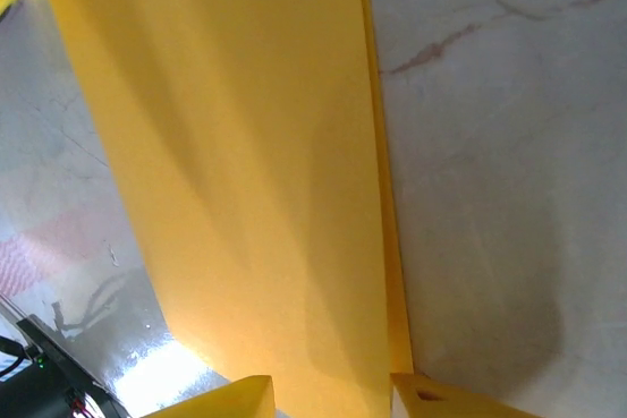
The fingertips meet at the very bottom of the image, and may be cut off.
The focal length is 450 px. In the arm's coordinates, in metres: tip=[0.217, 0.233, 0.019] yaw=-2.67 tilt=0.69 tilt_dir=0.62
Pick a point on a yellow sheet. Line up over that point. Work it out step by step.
Yellow sheet: pixel (225, 70)
Spot straight below the gripper: (355, 371)
Error right in the image ~ -0.029 m
Error up in the image ~ 0.061 m
Image right, in the arm's axes = (cos(yaw), sin(yaw)) = (cos(-2.67), sin(-2.67)) = (-0.891, -0.454)
Image up, in the arm's axes = (-sin(yaw), cos(yaw)) = (0.454, -0.891)
Move = error right * image right + error up * image up = -0.029 * (-0.891, -0.454) + 0.061 * (0.454, -0.891) = (0.054, -0.041) m
Goal = tip + move = (0.217, 0.233) + (0.054, -0.041) = (0.271, 0.192) m
Length of the move = sqrt(0.054**2 + (-0.041)**2) = 0.068 m
Lined up before the move (within 0.02 m)? 0.068 >= 0.02, so no
